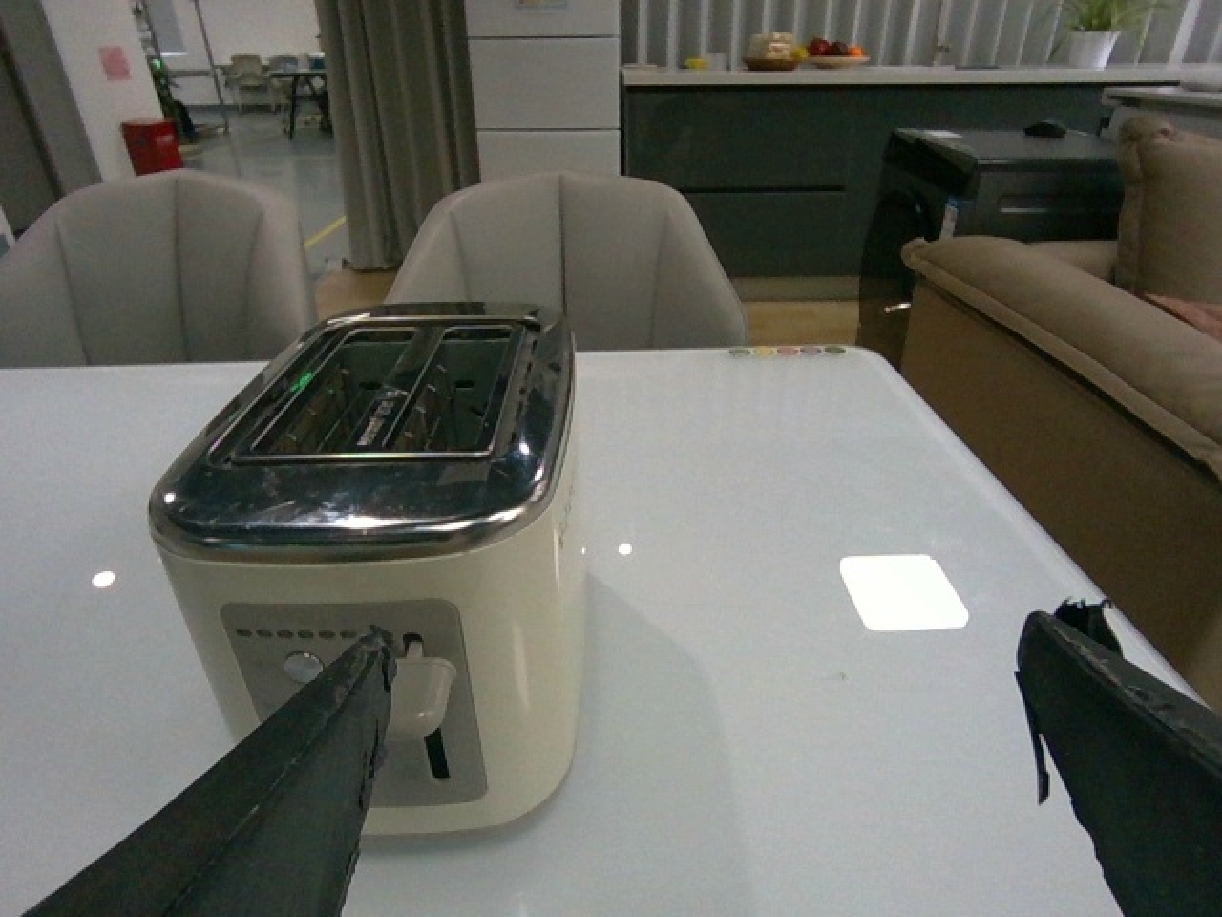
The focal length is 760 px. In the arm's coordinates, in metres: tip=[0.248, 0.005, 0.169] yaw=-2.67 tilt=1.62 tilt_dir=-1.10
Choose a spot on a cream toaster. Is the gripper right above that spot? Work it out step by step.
Cream toaster: pixel (373, 572)
Where the gripper would land: below the picture
Gap right in the picture ≈ -0.090 m
Gap up in the picture ≈ 0.129 m
Picture right, in the arm's axes = (cos(yaw), sin(yaw)) = (cos(-2.67), sin(-2.67)) = (-0.891, -0.454)
Picture up, in the arm's axes = (-sin(yaw), cos(yaw)) = (0.454, -0.891)
Move = gap right × picture right + gap up × picture up = -0.090 × (-0.891, -0.454) + 0.129 × (0.454, -0.891) = (0.139, -0.074) m
Target = tip + move = (0.248, 0.005) + (0.139, -0.074) = (0.387, -0.069) m
Distance to move = √(0.139² + (-0.074)²) = 0.157 m
Lined up (within 0.02 m)? 0.157 ≥ 0.02, so no
